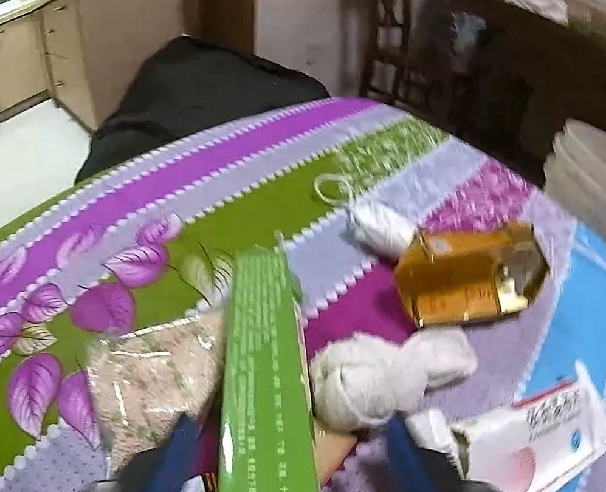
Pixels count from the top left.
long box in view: yep
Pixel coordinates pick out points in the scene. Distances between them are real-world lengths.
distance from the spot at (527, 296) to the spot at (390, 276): 93 millimeters
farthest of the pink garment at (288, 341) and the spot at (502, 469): not in the image
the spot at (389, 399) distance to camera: 143 millimeters
